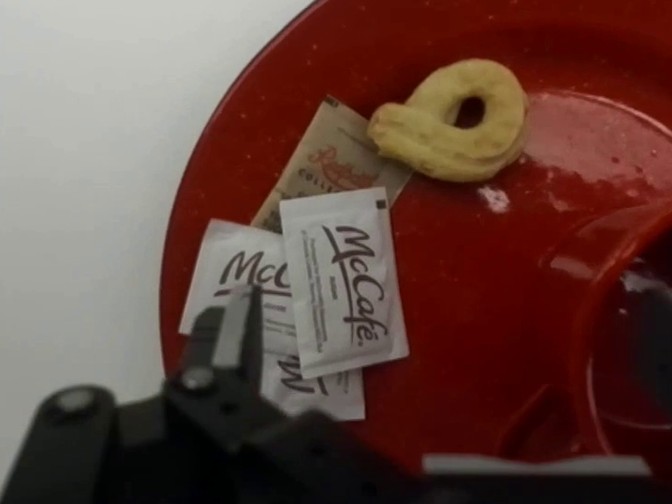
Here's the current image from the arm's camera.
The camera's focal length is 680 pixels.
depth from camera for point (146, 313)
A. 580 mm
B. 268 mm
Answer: B
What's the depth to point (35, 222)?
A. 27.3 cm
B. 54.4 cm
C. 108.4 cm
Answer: A
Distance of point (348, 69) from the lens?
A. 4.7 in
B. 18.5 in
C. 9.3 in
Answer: C
